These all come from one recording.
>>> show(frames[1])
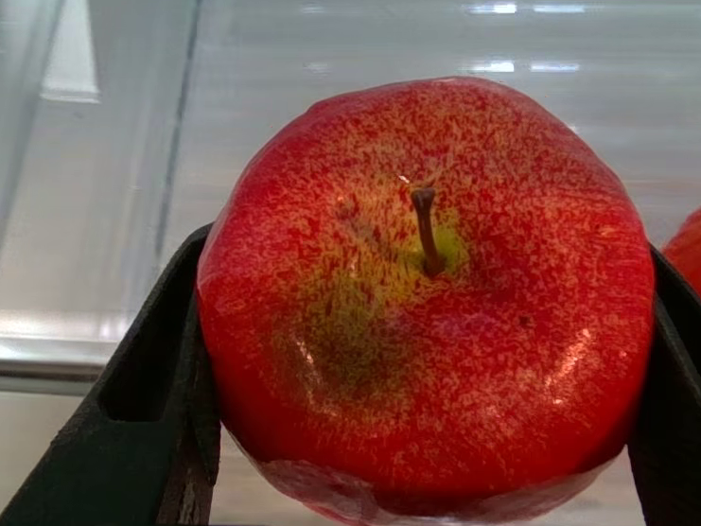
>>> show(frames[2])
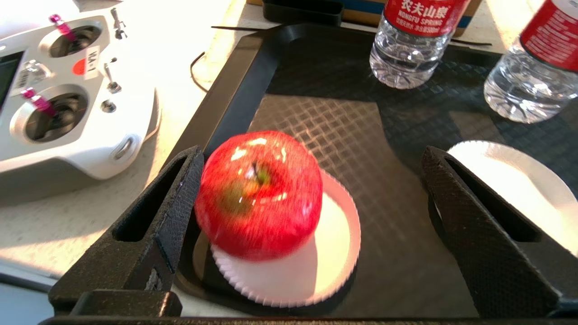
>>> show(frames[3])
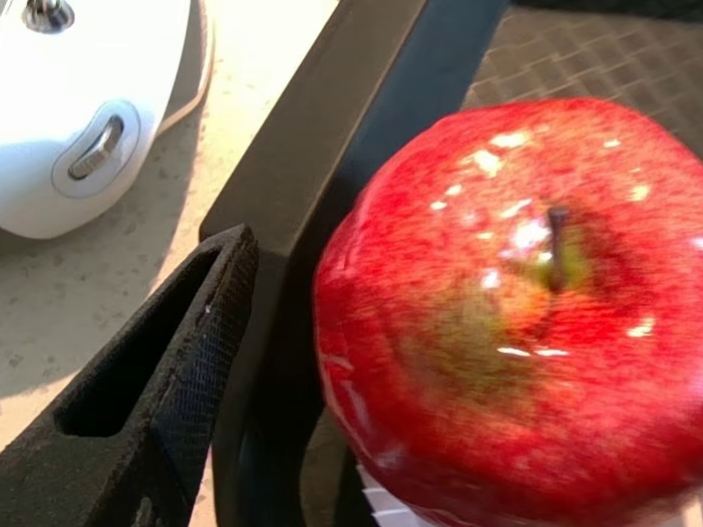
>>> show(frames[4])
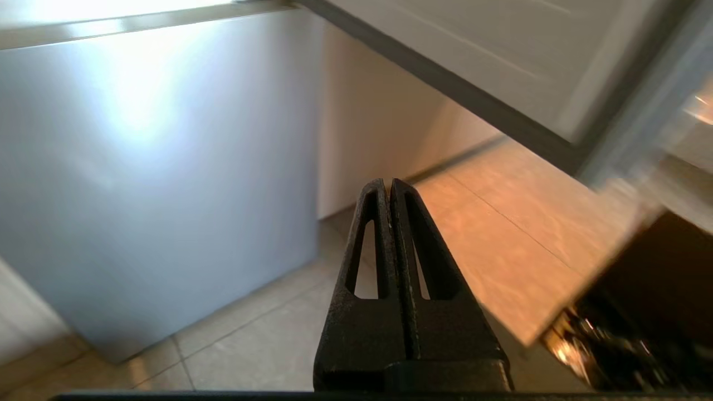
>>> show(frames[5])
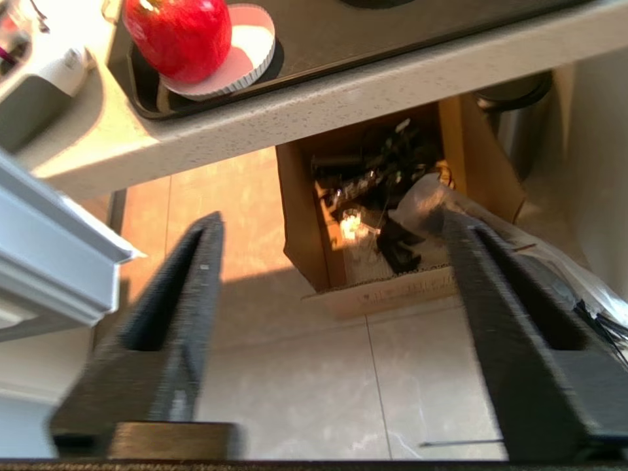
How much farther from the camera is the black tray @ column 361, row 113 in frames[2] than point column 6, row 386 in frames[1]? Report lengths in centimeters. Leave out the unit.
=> 5.3
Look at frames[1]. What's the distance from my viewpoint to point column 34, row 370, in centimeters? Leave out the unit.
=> 23.3
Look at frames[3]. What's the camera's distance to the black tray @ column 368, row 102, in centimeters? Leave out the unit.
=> 17.4
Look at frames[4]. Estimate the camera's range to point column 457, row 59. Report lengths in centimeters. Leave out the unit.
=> 37.4
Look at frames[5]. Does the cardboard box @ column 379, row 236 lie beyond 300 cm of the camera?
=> no
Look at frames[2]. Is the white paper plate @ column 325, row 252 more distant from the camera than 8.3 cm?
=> yes
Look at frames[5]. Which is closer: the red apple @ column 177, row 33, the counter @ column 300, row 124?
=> red apple
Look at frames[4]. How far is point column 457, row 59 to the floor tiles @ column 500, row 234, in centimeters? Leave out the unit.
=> 115.8
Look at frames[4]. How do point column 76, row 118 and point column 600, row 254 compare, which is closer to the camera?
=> point column 76, row 118
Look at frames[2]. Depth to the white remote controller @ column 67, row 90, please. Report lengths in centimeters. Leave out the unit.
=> 23.8
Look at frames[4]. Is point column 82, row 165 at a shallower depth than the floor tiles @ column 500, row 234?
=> yes
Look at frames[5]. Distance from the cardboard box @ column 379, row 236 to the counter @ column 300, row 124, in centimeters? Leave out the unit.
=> 91.7
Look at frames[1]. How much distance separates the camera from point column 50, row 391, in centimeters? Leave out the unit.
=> 23.0
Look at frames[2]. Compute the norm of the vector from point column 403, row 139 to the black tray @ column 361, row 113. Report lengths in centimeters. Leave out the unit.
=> 4.7
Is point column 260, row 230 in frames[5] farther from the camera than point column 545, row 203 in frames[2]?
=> yes
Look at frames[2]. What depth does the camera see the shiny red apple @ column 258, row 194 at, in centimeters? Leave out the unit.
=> 15.3
